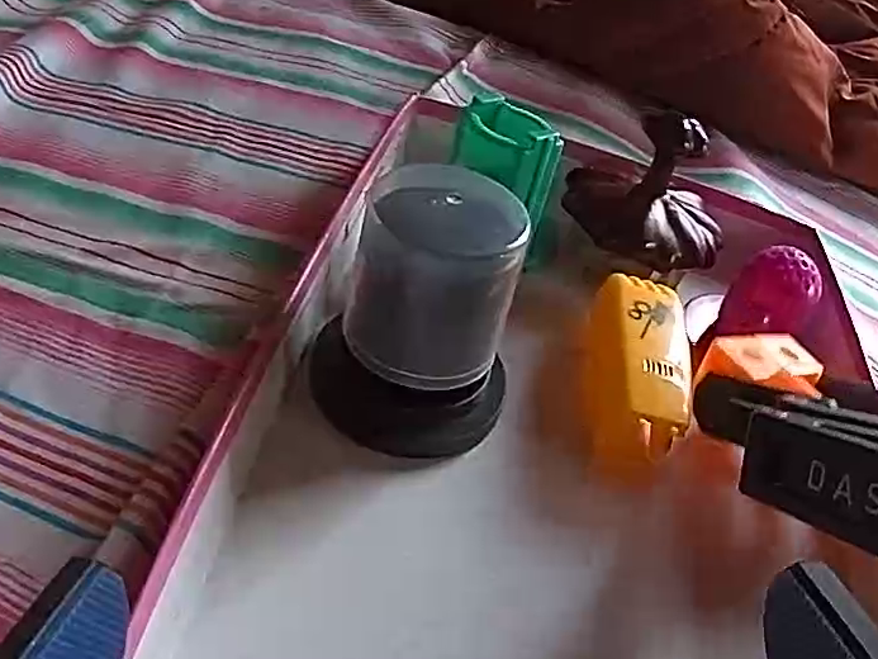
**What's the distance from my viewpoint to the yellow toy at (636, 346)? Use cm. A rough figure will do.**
22 cm.

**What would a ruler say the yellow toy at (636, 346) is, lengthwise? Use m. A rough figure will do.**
Somewhere around 0.06 m.

